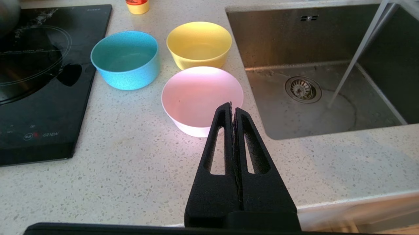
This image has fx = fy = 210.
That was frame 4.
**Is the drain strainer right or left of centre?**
Right.

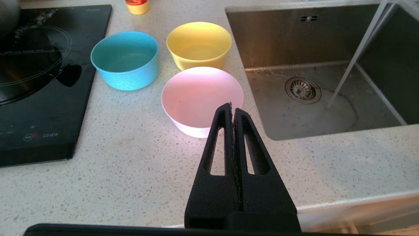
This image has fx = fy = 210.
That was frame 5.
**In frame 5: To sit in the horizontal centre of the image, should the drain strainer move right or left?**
Left.

